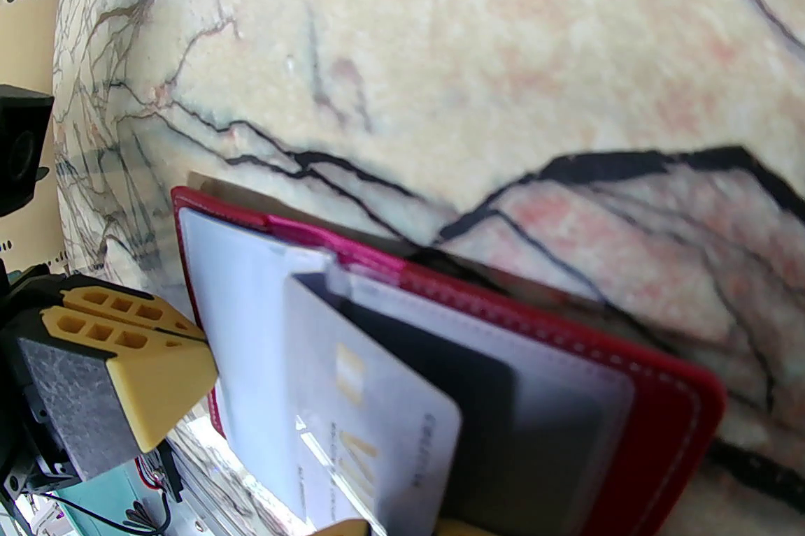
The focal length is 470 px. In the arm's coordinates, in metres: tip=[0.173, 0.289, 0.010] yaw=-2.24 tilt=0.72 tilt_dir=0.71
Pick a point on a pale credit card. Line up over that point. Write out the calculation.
Pale credit card: at (378, 395)
Spot straight below the gripper: (415, 501)
Error right in the picture ~ -0.006 m
Error up in the picture ~ 0.027 m
Picture right, in the arm's axes = (cos(yaw), sin(yaw)) = (cos(-2.24), sin(-2.24)) = (-0.620, -0.784)
Picture up, in the arm's axes = (-sin(yaw), cos(yaw)) = (0.784, -0.620)
Move = error right * picture right + error up * picture up = -0.006 * (-0.620, -0.784) + 0.027 * (0.784, -0.620) = (0.025, -0.012) m
Target = tip + move = (0.173, 0.289) + (0.025, -0.012) = (0.198, 0.277) m
Length of the move = sqrt(0.025**2 + (-0.012)**2) = 0.028 m
Lined up already (within 0.02 m)? 0.028 >= 0.02, so no
